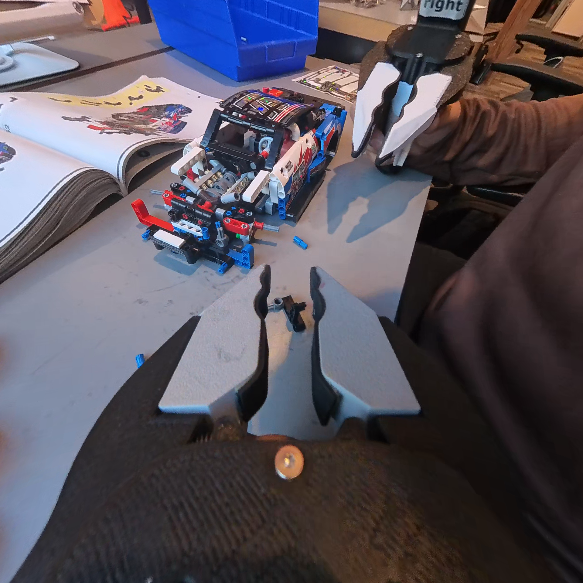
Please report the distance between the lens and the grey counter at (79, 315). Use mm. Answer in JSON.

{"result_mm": 178}

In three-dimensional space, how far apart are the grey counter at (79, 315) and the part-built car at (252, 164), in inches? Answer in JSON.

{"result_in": 7.2}

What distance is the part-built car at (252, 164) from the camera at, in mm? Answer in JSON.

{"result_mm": 219}

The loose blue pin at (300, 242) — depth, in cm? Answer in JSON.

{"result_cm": 23.5}

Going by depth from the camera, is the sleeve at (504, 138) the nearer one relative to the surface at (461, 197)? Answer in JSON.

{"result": true}

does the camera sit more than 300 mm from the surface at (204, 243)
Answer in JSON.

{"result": false}

